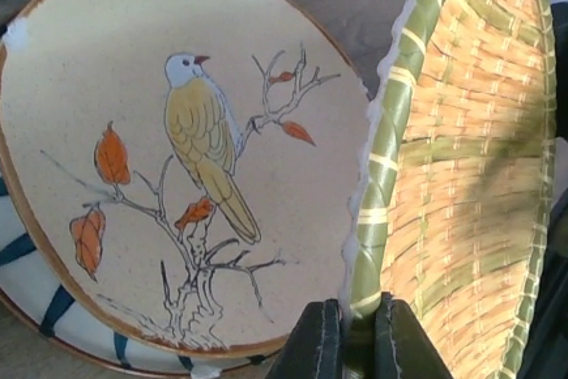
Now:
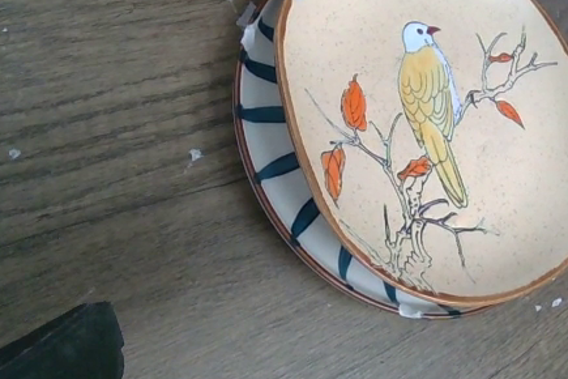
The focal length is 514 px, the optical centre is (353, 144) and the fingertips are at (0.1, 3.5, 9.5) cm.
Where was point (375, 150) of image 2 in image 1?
[144, 203]
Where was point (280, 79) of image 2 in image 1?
out of view
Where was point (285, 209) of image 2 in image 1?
[36, 294]
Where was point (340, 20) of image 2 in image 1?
[82, 64]
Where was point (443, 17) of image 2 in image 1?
[211, 44]
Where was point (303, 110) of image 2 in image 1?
[38, 176]
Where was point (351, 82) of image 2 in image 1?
[106, 132]
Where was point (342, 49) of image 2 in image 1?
[90, 96]
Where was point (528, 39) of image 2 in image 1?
[308, 55]
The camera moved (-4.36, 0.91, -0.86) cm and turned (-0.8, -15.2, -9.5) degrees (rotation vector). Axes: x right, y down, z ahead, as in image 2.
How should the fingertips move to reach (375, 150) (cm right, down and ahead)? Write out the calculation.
Same point in image 1: (144, 203)
Lens distortion: small
With the camera's turn undone = (144, 203) rotated by (0.8, 15.2, 9.5) degrees = (284, 170)
Shift in x = 284 - 375 = -91 px
Pixels from centre = 284 - 353 = -69 px
Depth = (focal length × move right - pixels from centre × move ahead) / shift = (514 × (-4.36) - (-69) × (-0.86)) / (-91) = (-2241.04 - 59.34) / (-91) = -2300.38 / (-91) = 25.3 cm
Right of the camera = (x - centre x) × depth / focal length = (375 - 353) × 25.3 / 514 = 1.1 cm
Down from the camera = (y - centre y) × depth / focal length = (150 - 144) × 25.3 / 514 = 0.3 cm
From the fingertips = (right, down, depth) - fingertips = (1.1, 0.3, 25.3) - (0.1, 3.5, 9.5) = (1.0, -3.2, 15.8) cm
Is that point where the fingertips would close? no
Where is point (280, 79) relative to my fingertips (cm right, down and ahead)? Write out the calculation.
Same point in image 1: out of view, so can't triangulate
Depth by eye ≈ 21.7 cm
Right of the camera = (x - centre x) × depth / focal length = (280 - 353) × 21.7 / 514 = -3.1 cm
Down from the camera = (y - centre y) × depth / focal length = (79 - 144) × 21.7 / 514 = -2.7 cm
From the fingertips = (right, down, depth) - fingertips = (-3.1, -2.7, 21.7) - (0.1, 3.5, 9.5) = (-3.2, -6.2, 12.2) cm
Is that point where the fingertips would close? no
